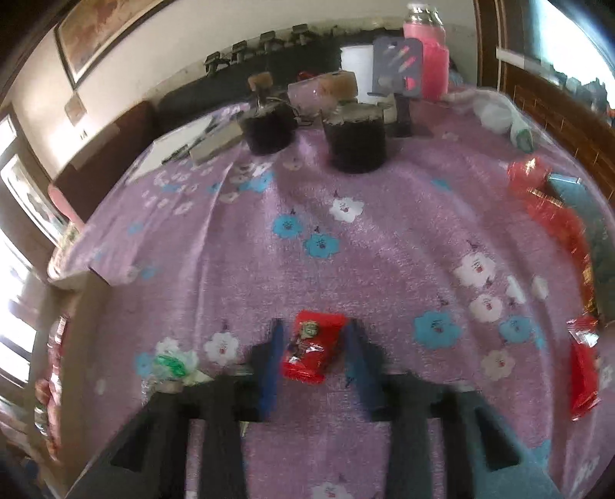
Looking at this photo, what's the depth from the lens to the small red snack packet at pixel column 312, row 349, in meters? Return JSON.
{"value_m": 0.119}
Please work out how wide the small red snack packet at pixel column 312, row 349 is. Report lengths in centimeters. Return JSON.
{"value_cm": 2.5}
